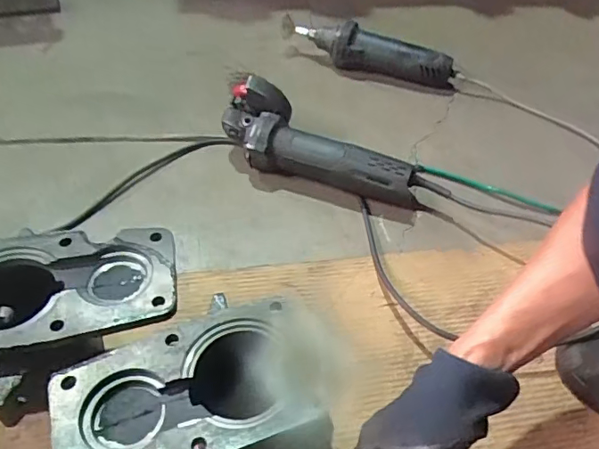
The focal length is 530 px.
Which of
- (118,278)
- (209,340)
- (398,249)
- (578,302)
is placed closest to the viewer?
(578,302)

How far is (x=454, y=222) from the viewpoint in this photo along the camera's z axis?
27.11 inches

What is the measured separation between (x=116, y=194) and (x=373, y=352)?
38.1 centimetres

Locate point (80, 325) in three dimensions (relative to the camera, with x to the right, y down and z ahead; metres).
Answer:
(-0.171, 0.079, 0.424)

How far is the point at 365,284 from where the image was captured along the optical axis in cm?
61.1

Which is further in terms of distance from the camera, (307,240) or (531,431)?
(307,240)

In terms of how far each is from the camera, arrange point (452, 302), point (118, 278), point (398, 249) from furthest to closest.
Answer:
point (398, 249) → point (452, 302) → point (118, 278)

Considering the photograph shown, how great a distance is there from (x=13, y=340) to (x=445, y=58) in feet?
2.369

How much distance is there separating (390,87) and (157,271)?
0.581 m

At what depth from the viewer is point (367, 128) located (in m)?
0.933

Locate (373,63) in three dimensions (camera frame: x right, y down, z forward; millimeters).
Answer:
(122, -266, 864)

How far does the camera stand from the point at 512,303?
36.9cm

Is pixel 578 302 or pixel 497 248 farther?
pixel 497 248

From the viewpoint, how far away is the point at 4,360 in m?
0.418

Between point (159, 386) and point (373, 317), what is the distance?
264 mm

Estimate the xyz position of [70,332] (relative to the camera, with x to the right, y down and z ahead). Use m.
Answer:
(-0.177, 0.084, 0.421)

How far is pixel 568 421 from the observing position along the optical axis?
0.509m

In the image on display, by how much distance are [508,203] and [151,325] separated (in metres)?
0.499

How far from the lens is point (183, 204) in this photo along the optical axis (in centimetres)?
69.4

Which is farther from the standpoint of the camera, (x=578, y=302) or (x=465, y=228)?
(x=465, y=228)

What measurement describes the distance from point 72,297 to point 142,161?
0.385 m

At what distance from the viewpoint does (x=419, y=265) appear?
634mm

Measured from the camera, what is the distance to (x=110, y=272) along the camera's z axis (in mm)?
470
